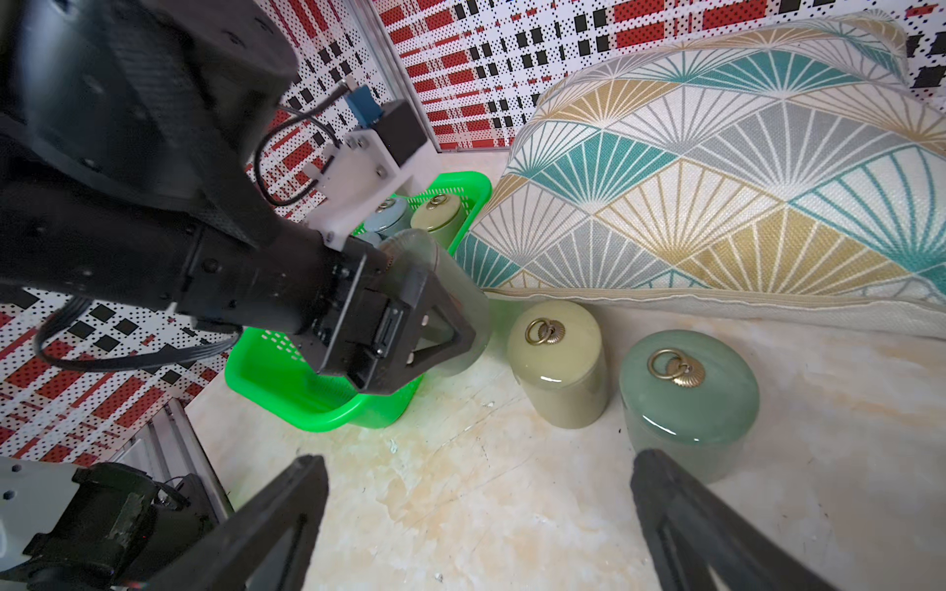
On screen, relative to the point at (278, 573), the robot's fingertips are higher.
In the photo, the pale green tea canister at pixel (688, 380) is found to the right of the gripper.
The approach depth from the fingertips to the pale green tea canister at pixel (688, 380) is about 106 millimeters.
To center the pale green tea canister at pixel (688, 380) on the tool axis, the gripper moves 138 millimeters right and 57 millimeters down.
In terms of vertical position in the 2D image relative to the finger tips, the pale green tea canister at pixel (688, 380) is further up.
